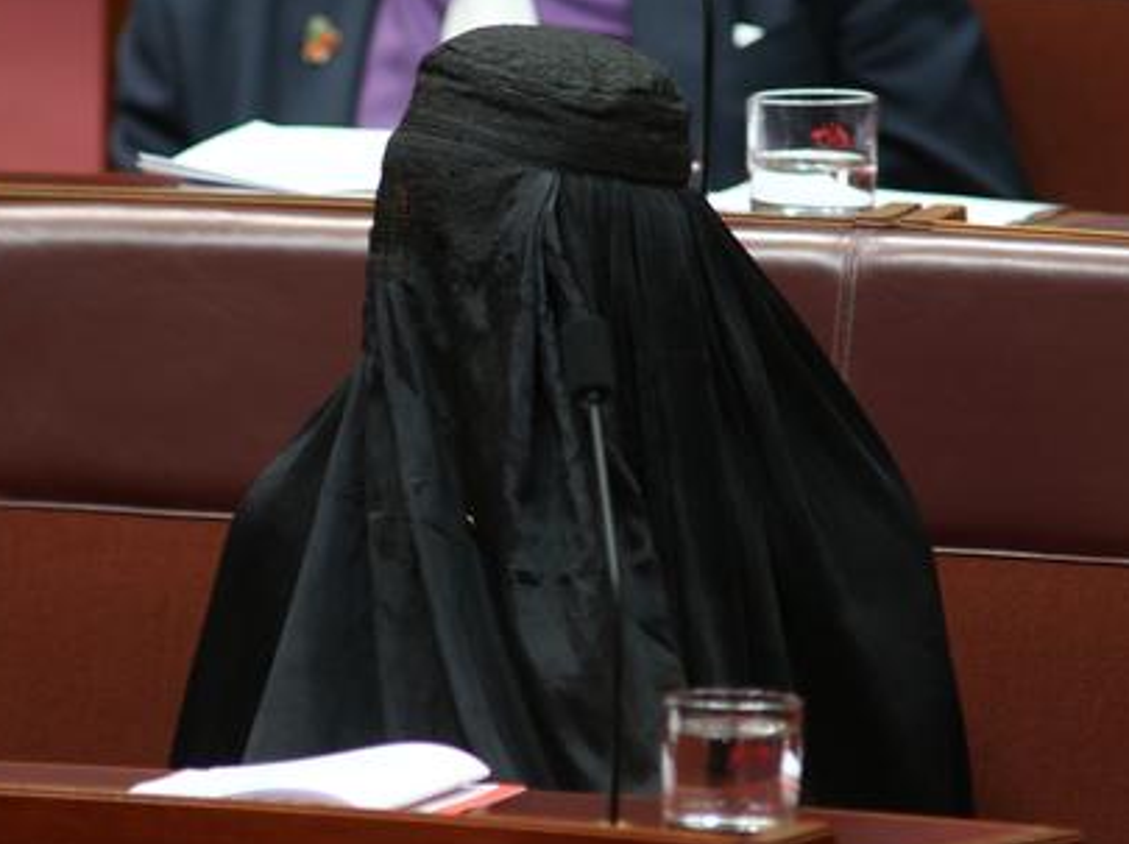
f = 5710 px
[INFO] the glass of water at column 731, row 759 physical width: 0.3 feet
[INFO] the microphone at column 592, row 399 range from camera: 11.0 feet
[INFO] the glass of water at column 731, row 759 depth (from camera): 10.5 feet
